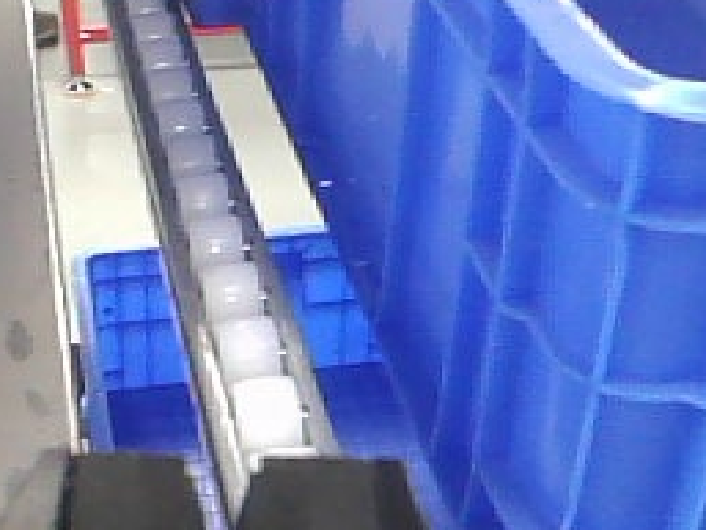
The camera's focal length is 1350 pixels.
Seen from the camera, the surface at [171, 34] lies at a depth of 70 cm.
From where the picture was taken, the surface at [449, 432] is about 38 cm away.
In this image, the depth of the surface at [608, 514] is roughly 34 cm.
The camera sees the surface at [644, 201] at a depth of 29 cm.
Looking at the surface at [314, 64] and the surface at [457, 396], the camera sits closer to the surface at [457, 396].
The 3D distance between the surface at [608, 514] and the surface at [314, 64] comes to 21 cm.
